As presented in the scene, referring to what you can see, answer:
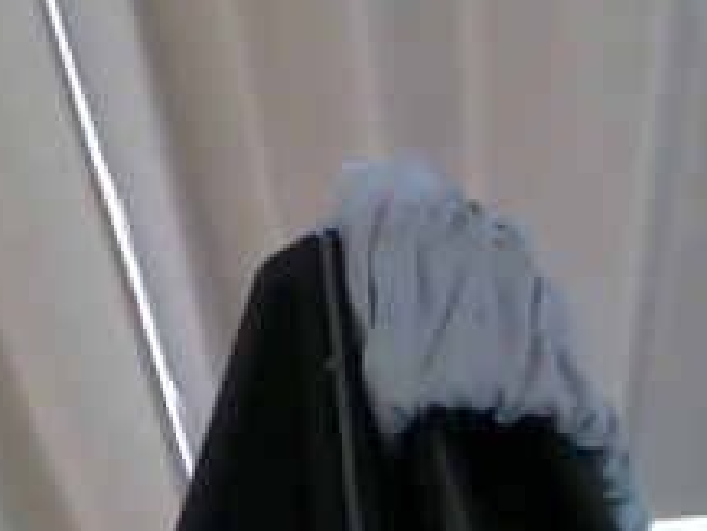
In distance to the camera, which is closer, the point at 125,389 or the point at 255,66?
the point at 255,66

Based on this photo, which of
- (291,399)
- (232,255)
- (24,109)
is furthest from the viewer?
(232,255)

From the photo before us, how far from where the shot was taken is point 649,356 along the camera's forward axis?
3.347 feet

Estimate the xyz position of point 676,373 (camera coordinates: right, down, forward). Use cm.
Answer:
(31.3, 10.6, 107.0)

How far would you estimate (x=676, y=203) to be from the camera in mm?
900

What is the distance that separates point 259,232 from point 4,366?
0.806ft

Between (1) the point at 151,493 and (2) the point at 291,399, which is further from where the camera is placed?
(1) the point at 151,493

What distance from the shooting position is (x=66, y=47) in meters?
0.637

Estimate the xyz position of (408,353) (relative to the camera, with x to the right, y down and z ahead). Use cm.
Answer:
(0.5, 0.8, 9.7)

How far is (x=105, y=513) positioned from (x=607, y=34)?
2.025 ft

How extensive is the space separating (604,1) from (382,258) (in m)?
0.672

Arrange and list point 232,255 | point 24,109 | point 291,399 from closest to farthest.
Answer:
point 291,399, point 24,109, point 232,255

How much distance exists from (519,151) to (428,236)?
729 millimetres

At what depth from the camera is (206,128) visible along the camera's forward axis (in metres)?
0.760

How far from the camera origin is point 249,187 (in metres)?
0.806

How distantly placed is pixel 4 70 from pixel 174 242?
16.8 centimetres

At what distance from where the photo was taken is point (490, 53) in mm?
761

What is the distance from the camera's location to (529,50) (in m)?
0.762

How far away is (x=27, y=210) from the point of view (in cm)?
74.4

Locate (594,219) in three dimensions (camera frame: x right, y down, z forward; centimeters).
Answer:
(18.6, -3.5, 85.6)

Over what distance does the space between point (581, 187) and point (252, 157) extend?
25.4cm

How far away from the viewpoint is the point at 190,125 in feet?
2.455

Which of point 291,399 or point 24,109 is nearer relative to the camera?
point 291,399
